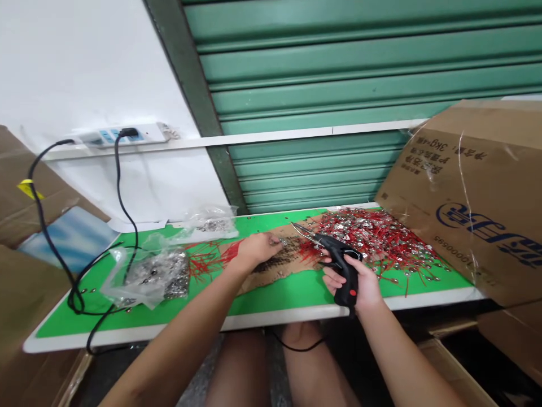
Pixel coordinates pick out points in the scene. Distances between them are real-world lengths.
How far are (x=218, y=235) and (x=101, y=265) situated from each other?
35.5 centimetres

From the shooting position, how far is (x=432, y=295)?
36.0cm

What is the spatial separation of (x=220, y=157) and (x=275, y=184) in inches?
8.43

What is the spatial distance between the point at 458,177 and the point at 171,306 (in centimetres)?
72.0

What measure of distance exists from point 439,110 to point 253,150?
0.491m

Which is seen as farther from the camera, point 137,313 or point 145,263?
point 145,263

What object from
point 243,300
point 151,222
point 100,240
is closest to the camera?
point 243,300

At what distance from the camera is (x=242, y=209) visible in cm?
65.0

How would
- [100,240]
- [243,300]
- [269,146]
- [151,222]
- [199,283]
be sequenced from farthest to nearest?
[151,222] > [100,240] > [269,146] > [199,283] > [243,300]

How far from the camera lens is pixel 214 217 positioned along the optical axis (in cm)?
61.4

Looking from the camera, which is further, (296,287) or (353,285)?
(296,287)

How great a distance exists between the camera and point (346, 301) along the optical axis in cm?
31.1

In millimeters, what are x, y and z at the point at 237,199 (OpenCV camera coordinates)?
(-119, -20, 617)

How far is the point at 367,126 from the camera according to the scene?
447 millimetres

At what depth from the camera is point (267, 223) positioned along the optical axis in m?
0.607

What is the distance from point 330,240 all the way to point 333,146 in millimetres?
357

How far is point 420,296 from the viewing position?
36.0 centimetres

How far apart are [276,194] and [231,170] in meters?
0.206

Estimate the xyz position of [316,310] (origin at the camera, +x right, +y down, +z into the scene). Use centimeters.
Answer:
(9.1, 28.6, 35.2)

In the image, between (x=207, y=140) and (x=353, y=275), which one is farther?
(x=207, y=140)

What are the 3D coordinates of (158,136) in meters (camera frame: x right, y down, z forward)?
(-0.259, -0.203, 0.408)

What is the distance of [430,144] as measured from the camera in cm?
42.7

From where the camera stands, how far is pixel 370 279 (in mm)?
335
